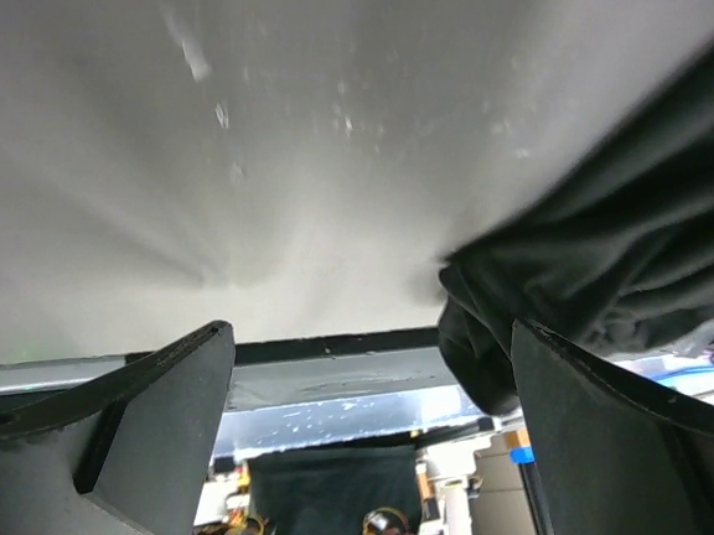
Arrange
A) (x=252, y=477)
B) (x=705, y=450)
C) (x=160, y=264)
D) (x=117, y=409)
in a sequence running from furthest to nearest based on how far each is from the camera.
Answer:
1. (x=252, y=477)
2. (x=160, y=264)
3. (x=117, y=409)
4. (x=705, y=450)

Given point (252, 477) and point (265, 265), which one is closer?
point (265, 265)

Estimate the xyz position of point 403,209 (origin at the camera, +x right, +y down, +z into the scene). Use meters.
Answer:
(0.012, -0.015, 0.127)

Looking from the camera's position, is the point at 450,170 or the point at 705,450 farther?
the point at 450,170

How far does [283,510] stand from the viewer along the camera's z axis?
0.947 m

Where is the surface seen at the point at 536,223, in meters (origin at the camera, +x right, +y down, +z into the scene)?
(0.052, -0.013, 0.139)

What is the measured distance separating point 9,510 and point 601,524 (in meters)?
0.095

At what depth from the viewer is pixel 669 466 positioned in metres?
0.067

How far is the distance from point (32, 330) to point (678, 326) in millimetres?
253

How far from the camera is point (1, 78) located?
0.072 m

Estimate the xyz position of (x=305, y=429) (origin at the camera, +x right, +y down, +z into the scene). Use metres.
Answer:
(-0.056, 0.175, 0.524)

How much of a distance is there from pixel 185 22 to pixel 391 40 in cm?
3.1

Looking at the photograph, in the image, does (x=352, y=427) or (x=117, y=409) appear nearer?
(x=117, y=409)

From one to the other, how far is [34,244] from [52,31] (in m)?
0.067

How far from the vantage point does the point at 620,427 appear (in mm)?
81

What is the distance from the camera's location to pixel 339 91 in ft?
0.278

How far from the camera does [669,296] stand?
0.513 feet

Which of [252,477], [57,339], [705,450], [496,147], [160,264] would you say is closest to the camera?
[705,450]

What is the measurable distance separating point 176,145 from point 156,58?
21 mm

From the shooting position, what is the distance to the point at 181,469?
4.32 inches

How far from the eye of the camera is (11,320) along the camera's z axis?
0.513 ft

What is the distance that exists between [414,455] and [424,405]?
0.596m

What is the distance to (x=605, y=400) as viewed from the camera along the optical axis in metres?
0.086
